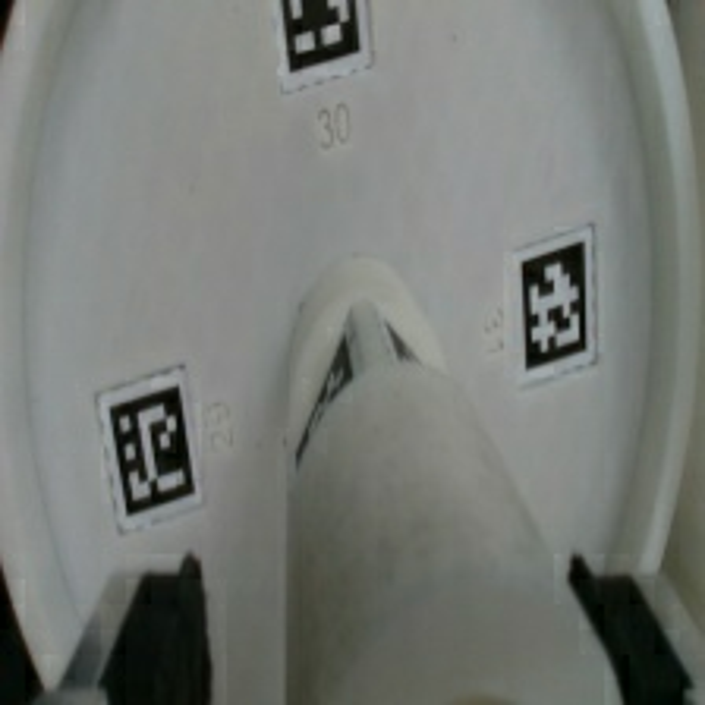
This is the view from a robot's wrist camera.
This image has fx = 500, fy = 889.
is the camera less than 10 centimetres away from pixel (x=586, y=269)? No
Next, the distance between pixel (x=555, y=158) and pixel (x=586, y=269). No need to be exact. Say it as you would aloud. Two centimetres
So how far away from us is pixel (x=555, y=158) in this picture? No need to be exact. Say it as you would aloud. Fifteen centimetres
